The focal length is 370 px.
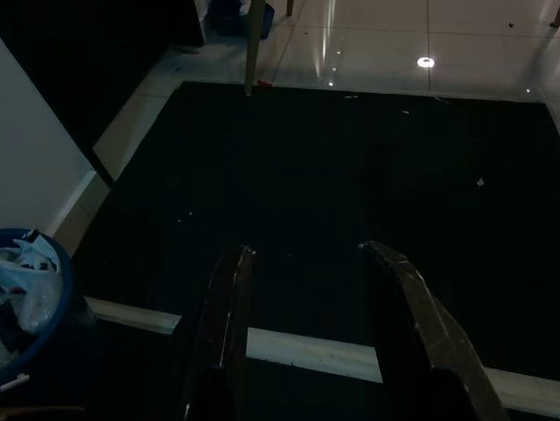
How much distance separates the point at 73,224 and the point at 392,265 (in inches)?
42.51

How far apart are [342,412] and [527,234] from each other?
63.3 centimetres

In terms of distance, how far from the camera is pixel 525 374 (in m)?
0.749

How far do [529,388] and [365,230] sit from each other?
0.474 meters

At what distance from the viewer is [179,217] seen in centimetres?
103.4

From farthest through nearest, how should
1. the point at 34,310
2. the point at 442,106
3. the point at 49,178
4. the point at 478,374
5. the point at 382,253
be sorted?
the point at 442,106
the point at 49,178
the point at 34,310
the point at 382,253
the point at 478,374

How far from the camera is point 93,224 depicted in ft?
3.412

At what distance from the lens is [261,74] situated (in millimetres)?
1438

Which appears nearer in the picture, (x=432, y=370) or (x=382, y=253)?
(x=432, y=370)

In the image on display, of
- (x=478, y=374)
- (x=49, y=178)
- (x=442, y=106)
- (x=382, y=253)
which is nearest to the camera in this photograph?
(x=478, y=374)

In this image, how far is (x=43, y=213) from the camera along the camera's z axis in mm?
915

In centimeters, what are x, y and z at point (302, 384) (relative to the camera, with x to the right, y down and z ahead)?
(4.8, 36.3, 76.8)

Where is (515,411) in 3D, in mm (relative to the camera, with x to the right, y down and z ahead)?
(465, 397, 723)

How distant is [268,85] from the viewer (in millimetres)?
1370

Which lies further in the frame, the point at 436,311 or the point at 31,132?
the point at 31,132

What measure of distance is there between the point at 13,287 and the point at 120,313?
24.3cm

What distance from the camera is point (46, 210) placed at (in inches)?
36.21

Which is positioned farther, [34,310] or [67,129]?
[67,129]

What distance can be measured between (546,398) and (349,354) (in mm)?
391

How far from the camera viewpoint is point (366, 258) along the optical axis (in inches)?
4.16

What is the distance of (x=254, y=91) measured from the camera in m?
1.351

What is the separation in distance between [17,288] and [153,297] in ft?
0.939

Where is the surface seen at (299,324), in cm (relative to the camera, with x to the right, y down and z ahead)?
(4.4, 25.9, 84.0)
